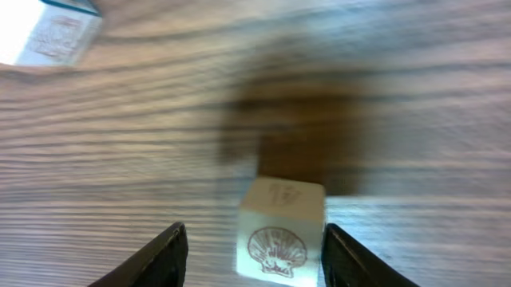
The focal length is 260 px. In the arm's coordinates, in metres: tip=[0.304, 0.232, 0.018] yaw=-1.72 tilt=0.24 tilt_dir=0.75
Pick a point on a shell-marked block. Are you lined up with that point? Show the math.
Shell-marked block: at (281, 231)
Where the gripper would land: (252, 237)
Gap right in the picture ~ 0.010 m
Gap up in the picture ~ 0.006 m
Picture right, in the arm's axes = (cos(yaw), sin(yaw)) = (cos(-1.72), sin(-1.72)) = (-0.149, -0.989)
Picture up, in the arm's axes = (-sin(yaw), cos(yaw)) = (0.989, -0.149)
Move = gap right * picture right + gap up * picture up = 0.010 * (-0.149, -0.989) + 0.006 * (0.989, -0.149) = (0.004, -0.011) m
New position = tip + move = (0.304, 0.232) + (0.004, -0.011) = (0.308, 0.221) m
Distance to move = sqrt(0.004**2 + (-0.011)**2) = 0.012 m
Lined up (within 0.02 m)? 0.012 < 0.02, so yes
